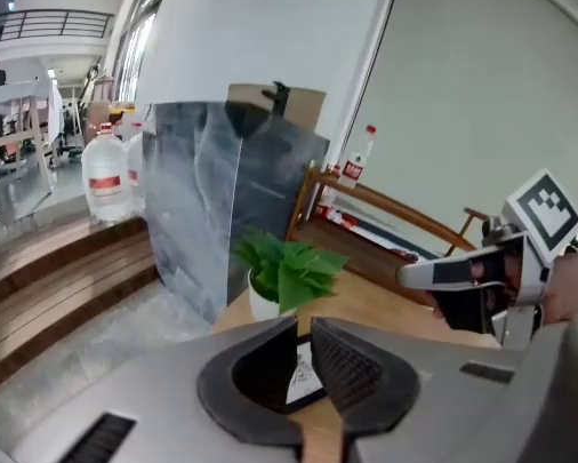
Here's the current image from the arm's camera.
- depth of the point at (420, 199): 77.6 cm
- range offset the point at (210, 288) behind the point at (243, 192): 16.8 cm
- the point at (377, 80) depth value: 67.5 cm
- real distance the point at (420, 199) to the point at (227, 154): 95.1 cm
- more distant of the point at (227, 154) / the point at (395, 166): the point at (395, 166)
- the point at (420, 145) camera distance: 69.8 cm
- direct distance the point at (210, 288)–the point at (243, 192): 35.6 cm
